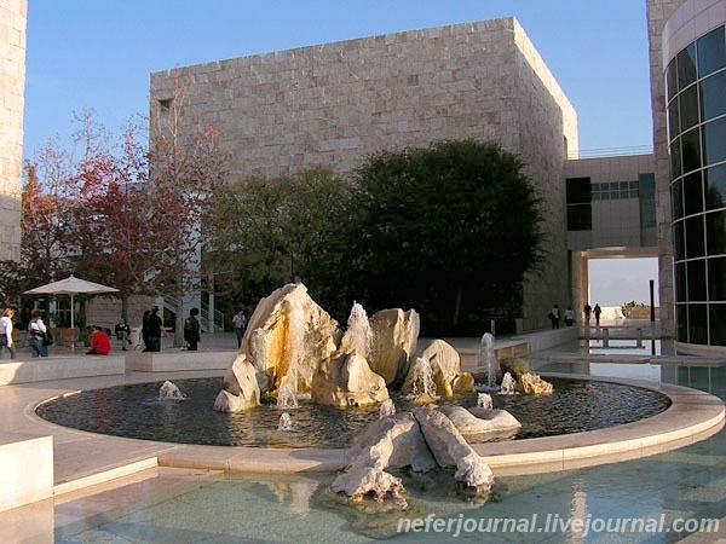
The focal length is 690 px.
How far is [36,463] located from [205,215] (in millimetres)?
22433

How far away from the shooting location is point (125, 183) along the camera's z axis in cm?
2827

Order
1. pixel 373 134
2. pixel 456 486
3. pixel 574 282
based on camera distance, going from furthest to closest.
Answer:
pixel 574 282
pixel 373 134
pixel 456 486

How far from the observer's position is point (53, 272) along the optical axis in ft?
95.5

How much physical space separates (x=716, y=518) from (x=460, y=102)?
3455 centimetres

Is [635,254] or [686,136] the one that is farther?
[635,254]

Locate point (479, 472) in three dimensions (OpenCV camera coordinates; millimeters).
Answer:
(1050, 1800, 6211)

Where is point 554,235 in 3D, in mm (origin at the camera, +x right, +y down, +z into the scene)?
(12127, -2334, 43688)

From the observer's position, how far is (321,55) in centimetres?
4131

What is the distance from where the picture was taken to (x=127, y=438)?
859 cm

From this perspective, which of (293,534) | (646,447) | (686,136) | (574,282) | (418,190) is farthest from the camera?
(574,282)

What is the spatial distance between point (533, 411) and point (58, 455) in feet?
22.2

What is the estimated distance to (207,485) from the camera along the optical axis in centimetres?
643

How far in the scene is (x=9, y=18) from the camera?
90.7 ft

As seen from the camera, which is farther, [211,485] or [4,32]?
[4,32]

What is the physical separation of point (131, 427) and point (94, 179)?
20.6 m

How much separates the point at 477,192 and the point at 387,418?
23416mm

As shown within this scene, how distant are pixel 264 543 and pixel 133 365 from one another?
14246 millimetres

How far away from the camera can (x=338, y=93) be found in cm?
4066

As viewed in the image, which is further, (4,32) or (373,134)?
(373,134)

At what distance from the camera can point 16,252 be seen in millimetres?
27656

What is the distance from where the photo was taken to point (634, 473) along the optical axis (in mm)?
6762

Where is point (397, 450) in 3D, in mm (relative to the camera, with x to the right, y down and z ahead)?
(339, 1753, 6785)
